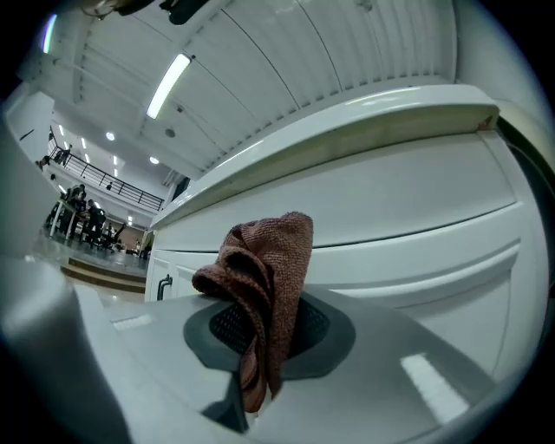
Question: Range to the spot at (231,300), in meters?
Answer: 0.076 meters.

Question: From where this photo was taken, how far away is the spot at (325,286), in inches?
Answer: 3.7 inches.

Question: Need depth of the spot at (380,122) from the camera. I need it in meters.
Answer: 0.088 meters.

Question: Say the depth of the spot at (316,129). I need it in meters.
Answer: 0.118 meters.

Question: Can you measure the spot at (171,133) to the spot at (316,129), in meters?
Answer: 2.821 meters.

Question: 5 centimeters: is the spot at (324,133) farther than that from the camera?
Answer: Yes.

